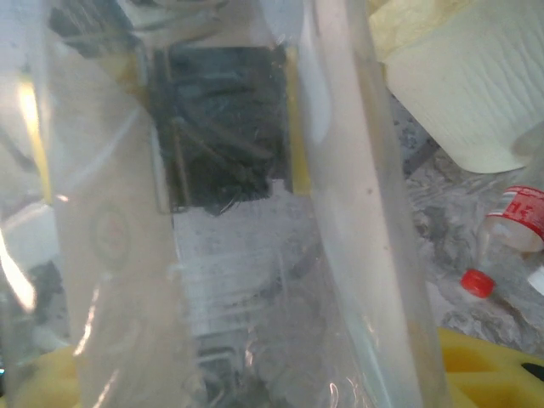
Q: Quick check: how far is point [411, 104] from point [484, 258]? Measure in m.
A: 0.240 metres
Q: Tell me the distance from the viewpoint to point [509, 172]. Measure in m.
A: 0.478 metres
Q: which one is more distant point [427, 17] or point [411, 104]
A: Point [411, 104]
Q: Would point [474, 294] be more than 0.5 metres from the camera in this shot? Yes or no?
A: No
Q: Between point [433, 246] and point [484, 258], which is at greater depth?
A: Point [433, 246]
